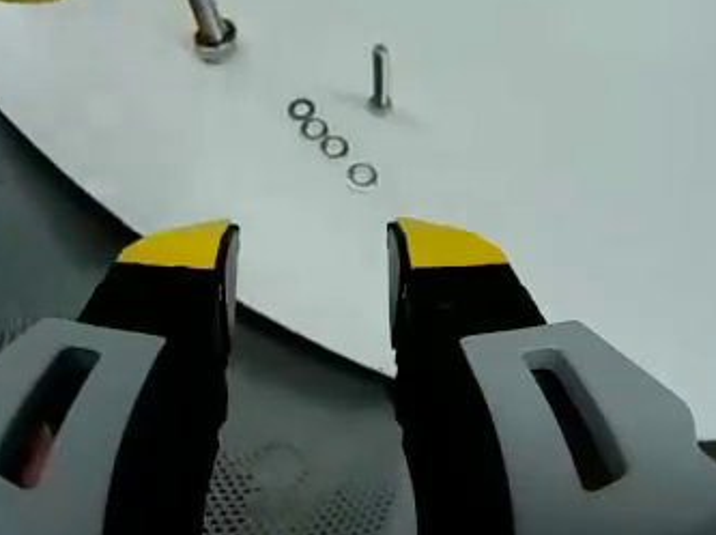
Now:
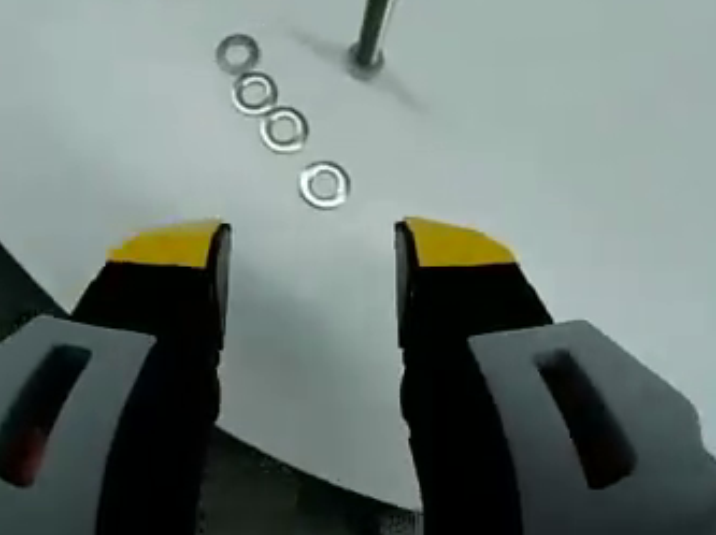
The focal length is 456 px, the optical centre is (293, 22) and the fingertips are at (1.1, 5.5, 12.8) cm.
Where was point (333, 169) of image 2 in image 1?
[367, 168]
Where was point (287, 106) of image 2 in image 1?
[335, 135]
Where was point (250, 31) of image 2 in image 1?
[308, 95]
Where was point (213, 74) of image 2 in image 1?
[286, 124]
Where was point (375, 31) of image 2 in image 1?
[381, 84]
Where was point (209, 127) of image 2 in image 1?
[287, 153]
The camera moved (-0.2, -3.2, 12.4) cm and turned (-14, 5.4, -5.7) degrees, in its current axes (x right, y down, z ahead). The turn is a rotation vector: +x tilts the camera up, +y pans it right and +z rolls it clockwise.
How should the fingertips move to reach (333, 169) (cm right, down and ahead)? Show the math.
Same point in image 1: (367, 168)
Lens distortion: small
Without the rotation = (367, 168) rotated by (14, -5.4, 5.7) degrees = (312, 55)
Parallax in y = 55 - 169 = -114 px
Pixels from centre = 55 - 22 = 33 px
Depth = (focal length · move down - pixels from centre · move ahead) / parallax = (456 · (-3.2) - 33 · 12.4) / (-114) = (-1459.2 - 409.2) / (-114) = -1868.4 / (-114) = 16.4 cm
Right of the camera ≈ 1.5 cm
Down from the camera ≈ 5.5 cm
From the fingertips = (right, down, depth) - fingertips = (1.5, 5.5, 16.4) - (1.1, 5.5, 12.8) = (0.4, 0.0, 3.6) cm
Between the fingers? no
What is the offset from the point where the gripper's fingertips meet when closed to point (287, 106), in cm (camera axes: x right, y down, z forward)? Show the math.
Same point in image 1: (335, 135)
Lens distortion: small
Without the rotation = (335, 135) rotated by (14, -5.4, 5.7) degrees = (286, 23)
Parallax in y = 23 - 106 = -83 px
Pixels from centre = 23 - 22 = 1 px
Depth = (focal length · move down - pixels from centre · move ahead) / parallax = (456 · (-3.2) - 1 · 12.4) / (-83) = (-1459.2 - 12.4) / (-83) = -1471.6 / (-83) = 17.7 cm
Right of the camera = (x - centre x) · depth / focal length = (287 - 293) · 17.7 / 456 = -0.2 cm
Down from the camera = (y - centre y) · depth / focal length = (106 - 22) · 17.7 / 456 = 3.3 cm
From the fingertips = (right, down, depth) - fingertips = (-0.2, 3.3, 17.7) - (1.1, 5.5, 12.8) = (-1.3, -2.2, 4.9) cm
Between the fingers? no
